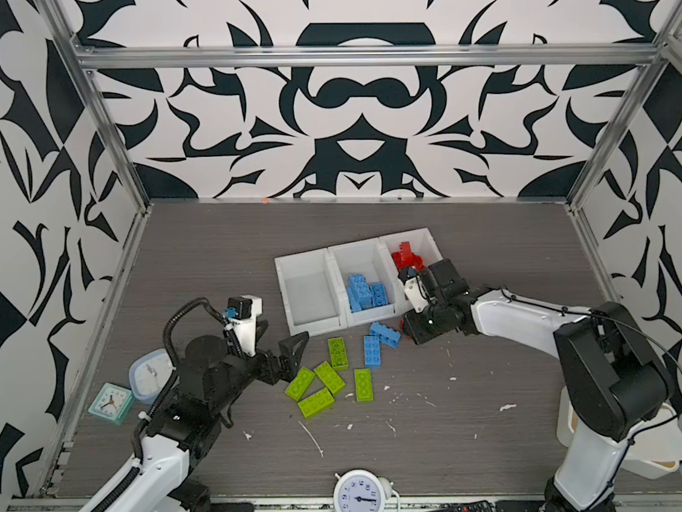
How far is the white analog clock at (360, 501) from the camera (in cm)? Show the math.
Edge pixels: (334, 498), (385, 504)
True size ~ 8.4 cm
Size in the image = sqrt((385 - 334)**2 + (504 - 498)**2) = 51 px
Focal length ~ 460 px
Depth = focal length * true size / size in the image = 460 * 8.4 / 51 = 75.8 cm
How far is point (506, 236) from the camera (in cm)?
123.1
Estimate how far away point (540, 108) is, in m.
1.081
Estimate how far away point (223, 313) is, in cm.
69.2
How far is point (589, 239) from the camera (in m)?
1.239
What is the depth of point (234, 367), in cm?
63.6
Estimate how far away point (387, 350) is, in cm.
96.1
